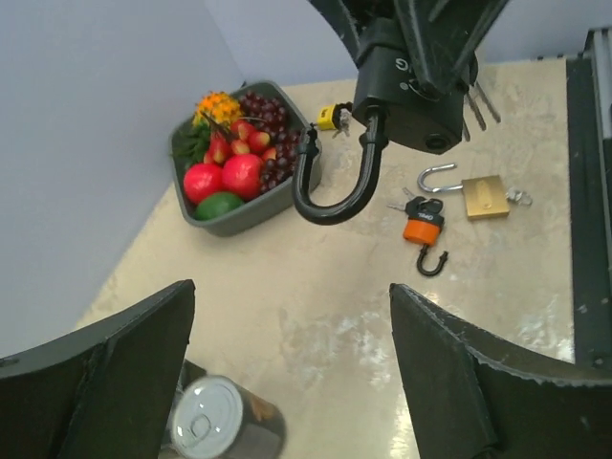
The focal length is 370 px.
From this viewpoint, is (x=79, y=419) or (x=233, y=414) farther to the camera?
(x=233, y=414)

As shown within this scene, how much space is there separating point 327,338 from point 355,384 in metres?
0.07

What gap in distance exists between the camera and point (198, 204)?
0.64 metres

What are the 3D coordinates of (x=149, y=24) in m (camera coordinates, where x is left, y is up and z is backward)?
(0.313, 0.401, -0.711)

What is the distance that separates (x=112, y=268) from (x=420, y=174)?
0.56 metres

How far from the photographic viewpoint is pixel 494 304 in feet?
1.38

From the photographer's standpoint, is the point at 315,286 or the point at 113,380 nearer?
the point at 113,380

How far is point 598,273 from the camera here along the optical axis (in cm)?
40.5

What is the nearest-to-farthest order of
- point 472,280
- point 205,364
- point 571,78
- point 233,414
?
1. point 233,414
2. point 472,280
3. point 205,364
4. point 571,78

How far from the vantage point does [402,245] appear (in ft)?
1.67

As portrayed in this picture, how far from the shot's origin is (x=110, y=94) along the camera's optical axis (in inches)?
25.77

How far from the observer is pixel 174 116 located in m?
0.79

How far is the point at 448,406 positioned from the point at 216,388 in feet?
1.01

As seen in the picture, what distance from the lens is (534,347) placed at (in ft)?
1.25

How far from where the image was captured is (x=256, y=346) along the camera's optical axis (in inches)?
19.21

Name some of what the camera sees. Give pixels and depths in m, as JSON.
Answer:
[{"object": "small yellow lock", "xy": [329, 118], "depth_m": 0.690}, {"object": "brass padlock", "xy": [483, 193], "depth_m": 0.494}, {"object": "tin can", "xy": [215, 422], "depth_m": 0.336}, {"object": "black padlock", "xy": [406, 91], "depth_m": 0.163}, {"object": "orange padlock", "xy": [421, 233], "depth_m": 0.484}, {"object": "fruit tray", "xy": [239, 215], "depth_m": 0.573}]

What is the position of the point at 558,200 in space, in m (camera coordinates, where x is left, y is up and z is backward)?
(-0.315, 0.041, -0.470)

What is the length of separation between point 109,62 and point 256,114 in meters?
0.27
